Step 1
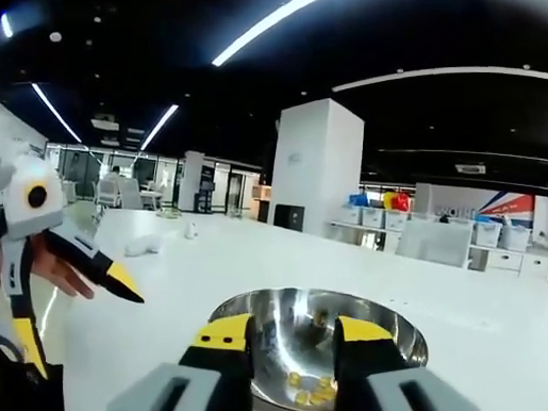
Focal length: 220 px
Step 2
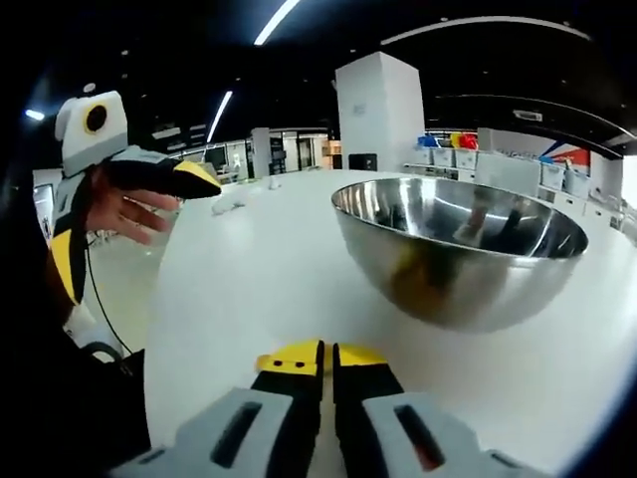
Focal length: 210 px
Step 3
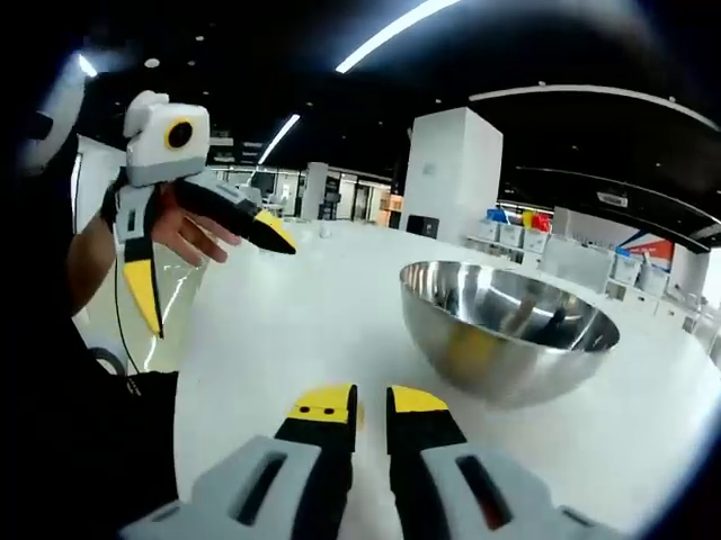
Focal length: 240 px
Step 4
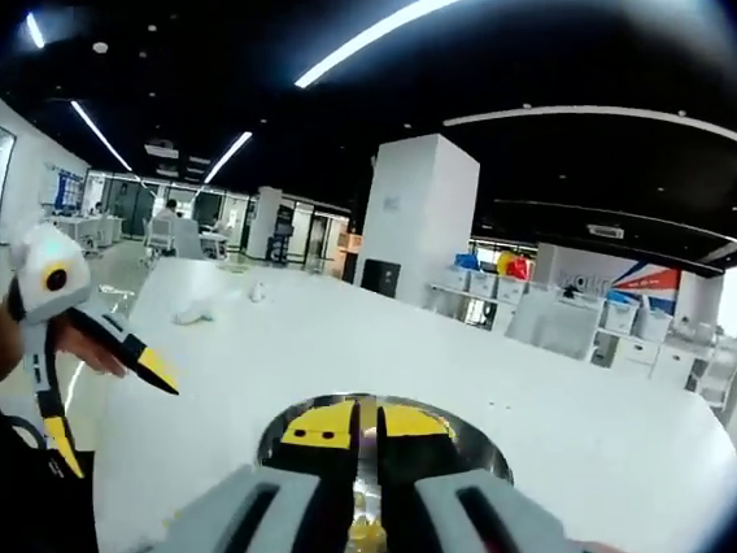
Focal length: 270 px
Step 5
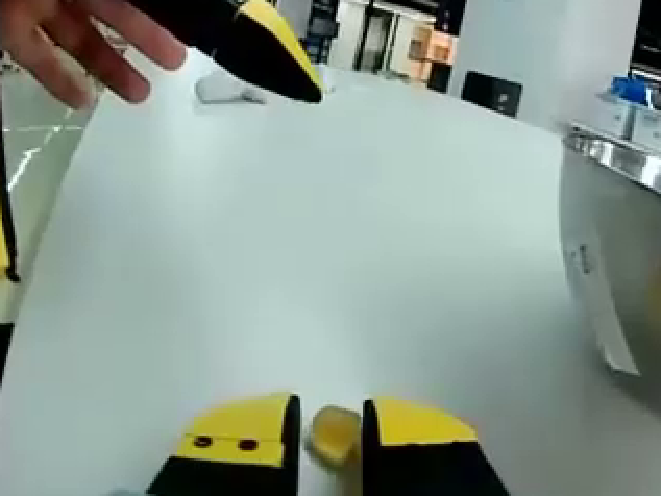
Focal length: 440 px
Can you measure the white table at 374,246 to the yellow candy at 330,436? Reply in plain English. The estimated distance from the yellow candy at 330,436 to the white table at 374,246 is 0.15 metres.
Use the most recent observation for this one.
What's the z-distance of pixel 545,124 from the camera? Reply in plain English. Relative to the camera, pixel 545,124 sits at a depth of 2.50 metres.
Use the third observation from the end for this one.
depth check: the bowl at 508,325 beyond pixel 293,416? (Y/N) Y
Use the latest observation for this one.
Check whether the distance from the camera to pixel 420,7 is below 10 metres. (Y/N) Y
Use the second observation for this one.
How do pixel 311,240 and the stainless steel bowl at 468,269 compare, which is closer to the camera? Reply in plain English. Comparing how far pixel 311,240 and the stainless steel bowl at 468,269 are from the camera, the nearer is the stainless steel bowl at 468,269.
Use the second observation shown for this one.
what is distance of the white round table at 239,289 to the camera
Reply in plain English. The camera sees the white round table at 239,289 at a depth of 0.20 metres.
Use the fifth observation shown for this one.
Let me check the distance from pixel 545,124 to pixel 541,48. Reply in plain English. Going straight from pixel 545,124 to pixel 541,48 covers 0.52 metres.
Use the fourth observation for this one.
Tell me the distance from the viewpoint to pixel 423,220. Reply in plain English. Seen from the camera, pixel 423,220 lies at a depth of 2.92 metres.
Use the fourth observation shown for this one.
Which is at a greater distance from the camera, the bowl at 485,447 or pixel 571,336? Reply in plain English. Of the bowl at 485,447 and pixel 571,336, the one farther from the camera is pixel 571,336.
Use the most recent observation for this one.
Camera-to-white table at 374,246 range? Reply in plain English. The white table at 374,246 sits 0.25 metres from the camera.
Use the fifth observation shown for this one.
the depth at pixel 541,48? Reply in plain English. The estimated depth of pixel 541,48 from the camera is 2.45 metres.
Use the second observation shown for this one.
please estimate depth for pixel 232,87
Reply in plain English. The depth of pixel 232,87 is 3.03 metres.
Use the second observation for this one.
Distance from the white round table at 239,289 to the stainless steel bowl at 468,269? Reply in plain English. The 3D distance between the stainless steel bowl at 468,269 and the white round table at 239,289 comes to 0.20 metres.
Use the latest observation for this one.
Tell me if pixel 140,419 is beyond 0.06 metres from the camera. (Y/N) Y
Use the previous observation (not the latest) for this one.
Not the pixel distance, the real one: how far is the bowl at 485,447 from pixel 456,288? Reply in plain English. The bowl at 485,447 and pixel 456,288 are 2.61 metres apart.
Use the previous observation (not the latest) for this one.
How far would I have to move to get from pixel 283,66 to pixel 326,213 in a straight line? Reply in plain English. Measured in 3D, the distance from pixel 283,66 to pixel 326,213 is 3.45 metres.
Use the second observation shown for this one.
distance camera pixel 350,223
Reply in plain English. Pixel 350,223 has a depth from the camera of 0.10 metres.
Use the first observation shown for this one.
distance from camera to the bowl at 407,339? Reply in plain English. The scene depth at the bowl at 407,339 is 0.16 metres.
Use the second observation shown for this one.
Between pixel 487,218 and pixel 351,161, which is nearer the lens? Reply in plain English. Between pixel 351,161 and pixel 487,218, the one that comes first in depth is pixel 487,218.
